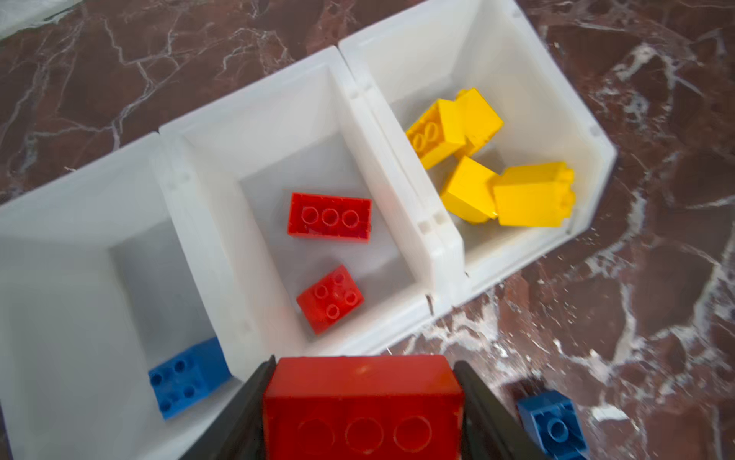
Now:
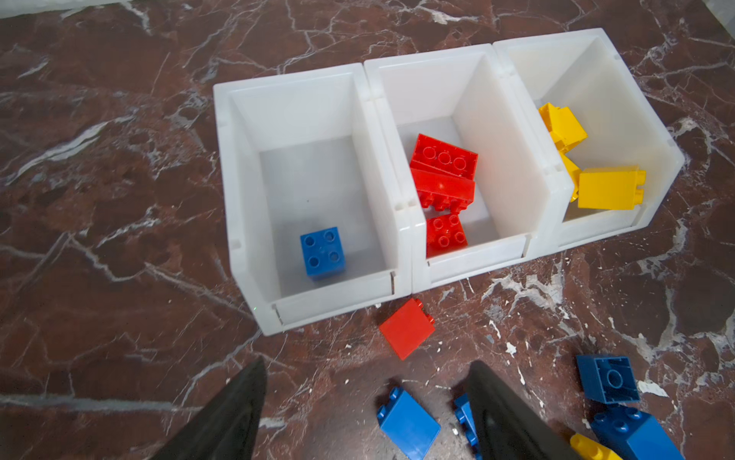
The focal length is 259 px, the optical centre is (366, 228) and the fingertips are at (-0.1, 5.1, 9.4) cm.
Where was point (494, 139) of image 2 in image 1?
[375, 180]
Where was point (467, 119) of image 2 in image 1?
[350, 141]
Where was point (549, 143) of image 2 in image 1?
[425, 182]
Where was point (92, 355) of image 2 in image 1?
out of view
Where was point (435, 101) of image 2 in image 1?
[304, 126]
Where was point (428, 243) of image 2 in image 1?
[311, 322]
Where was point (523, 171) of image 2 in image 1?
[405, 226]
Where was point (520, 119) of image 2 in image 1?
[385, 158]
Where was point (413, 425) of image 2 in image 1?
out of view
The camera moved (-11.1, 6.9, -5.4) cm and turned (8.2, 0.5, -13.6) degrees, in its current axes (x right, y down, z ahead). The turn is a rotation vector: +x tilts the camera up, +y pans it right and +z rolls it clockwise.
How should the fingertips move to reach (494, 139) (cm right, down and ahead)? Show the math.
In image 1: (375, 180)
Lens distortion: small
Without the rotation = (375, 180) rotated by (-8.2, -0.5, 13.6) degrees = (379, 220)
Disparity in x = 379 - 494 = -115 px
Pixels from centre = 379 - 366 = 13 px
Depth = (focal length * move right - pixels from centre * move ahead) / disparity = (259 * (-11.1) - 13 * (-5.4)) / (-115) = (-2874.9 - (-70.2)) / (-115) = -2804.7 / (-115) = 24.4 cm
Right of the camera: about 12.0 cm
Down from the camera: about -7.7 cm
From the fingertips = (right, down, depth) - fingertips = (12.0, -7.7, 24.4) - (-0.1, 5.1, 9.4) = (12.1, -12.8, 15.0) cm
Would closing now pinch that exact spot? no
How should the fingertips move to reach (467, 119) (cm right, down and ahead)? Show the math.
In image 1: (350, 141)
Lens distortion: small
Without the rotation = (350, 141) rotated by (-8.2, -0.5, 13.6) degrees = (364, 179)
Disparity in x = 364 - 467 = -103 px
Pixels from centre = 364 - 366 = -2 px
Depth = (focal length * move right - pixels from centre * move ahead) / disparity = (259 * (-11.1) - (-2) * (-5.4)) / (-103) = (-2874.9 - 10.8) / (-103) = -2885.7 / (-103) = 28.0 cm
Right of the camera: about 10.9 cm
Down from the camera: about -11.0 cm
From the fingertips = (right, down, depth) - fingertips = (10.9, -11.0, 28.0) - (-0.1, 5.1, 9.4) = (11.0, -16.1, 18.6) cm
Would closing now pinch that exact spot? no
